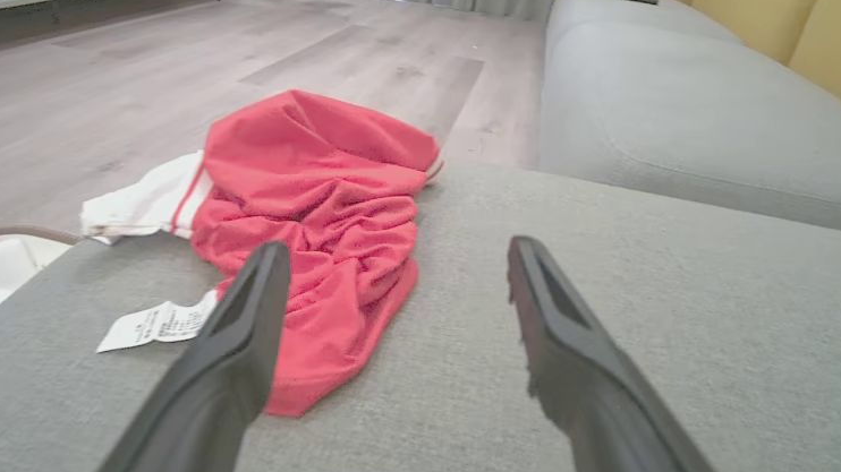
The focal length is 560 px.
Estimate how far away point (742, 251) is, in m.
0.410
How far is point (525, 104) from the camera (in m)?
2.008
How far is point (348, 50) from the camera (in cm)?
238.1
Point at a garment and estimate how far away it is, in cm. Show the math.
Pixel: (317, 228)
Edges: (190, 236), (416, 275)
Size in pixels = √((416 - 190)² + (275 - 236)²) = 229 px
True size ≈ 13.8 cm
Distance = focal length × true size / size in pixels = 560 × 13.8 / 229 = 33.7 cm
